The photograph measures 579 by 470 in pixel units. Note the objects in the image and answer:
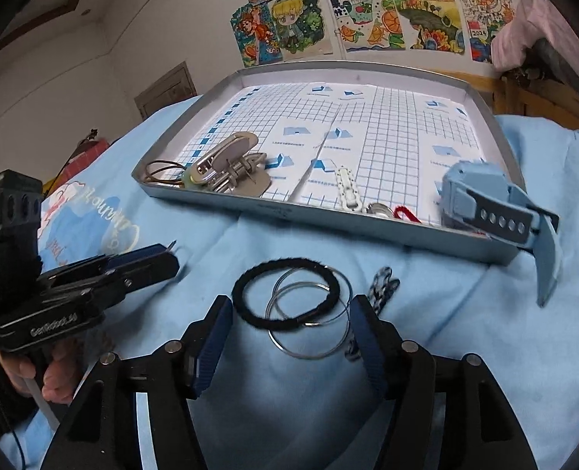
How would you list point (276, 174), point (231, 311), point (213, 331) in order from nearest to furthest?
point (213, 331), point (231, 311), point (276, 174)

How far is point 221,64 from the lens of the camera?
107.6 cm

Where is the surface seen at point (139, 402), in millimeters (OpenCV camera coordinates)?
(-85, 94, 88)

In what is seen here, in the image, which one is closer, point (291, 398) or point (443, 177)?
point (291, 398)

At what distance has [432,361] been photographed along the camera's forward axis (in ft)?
0.21

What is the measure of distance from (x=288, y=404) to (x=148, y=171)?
0.26m

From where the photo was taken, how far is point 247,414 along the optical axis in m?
0.09

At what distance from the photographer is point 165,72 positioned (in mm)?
1273

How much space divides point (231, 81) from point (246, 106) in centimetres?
8.9

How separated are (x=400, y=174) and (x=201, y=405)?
0.20m

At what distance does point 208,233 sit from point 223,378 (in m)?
0.11

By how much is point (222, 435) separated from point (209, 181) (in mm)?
168

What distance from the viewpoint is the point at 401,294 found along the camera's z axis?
11.0 centimetres

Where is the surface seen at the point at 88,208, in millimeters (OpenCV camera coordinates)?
(-269, -38, 233)

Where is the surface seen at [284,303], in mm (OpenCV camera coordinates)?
(-3, 37, 124)

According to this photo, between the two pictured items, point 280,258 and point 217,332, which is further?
point 280,258

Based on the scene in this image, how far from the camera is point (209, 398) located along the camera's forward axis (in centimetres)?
9.5

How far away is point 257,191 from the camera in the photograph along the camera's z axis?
0.597 ft

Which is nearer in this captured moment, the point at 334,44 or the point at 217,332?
the point at 217,332

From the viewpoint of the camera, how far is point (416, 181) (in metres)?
0.16

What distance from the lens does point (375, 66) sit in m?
0.24

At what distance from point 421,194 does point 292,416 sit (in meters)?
0.16

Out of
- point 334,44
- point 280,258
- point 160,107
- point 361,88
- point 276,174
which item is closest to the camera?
point 280,258
